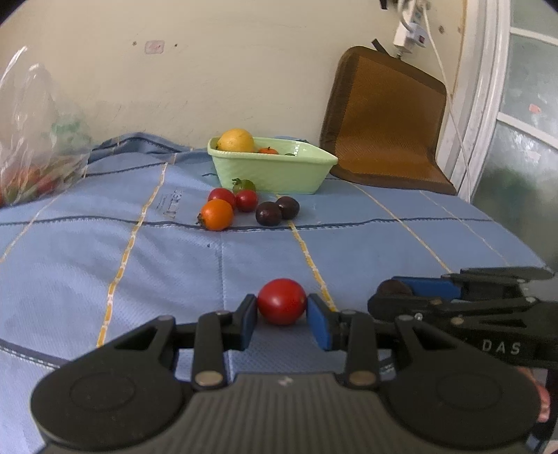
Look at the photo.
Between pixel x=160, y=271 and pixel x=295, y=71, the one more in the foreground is pixel x=160, y=271.
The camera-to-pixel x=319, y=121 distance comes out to 19.9 inches.
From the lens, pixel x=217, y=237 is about 9.2 inches away.
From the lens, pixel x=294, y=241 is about 9.8 inches away.
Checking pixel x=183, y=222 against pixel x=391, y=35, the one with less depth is pixel x=183, y=222.
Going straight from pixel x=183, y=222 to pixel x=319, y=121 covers 15.3 inches.
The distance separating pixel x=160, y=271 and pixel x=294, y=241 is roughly 4.9 inches.
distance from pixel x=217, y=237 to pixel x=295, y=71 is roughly 15.2 inches
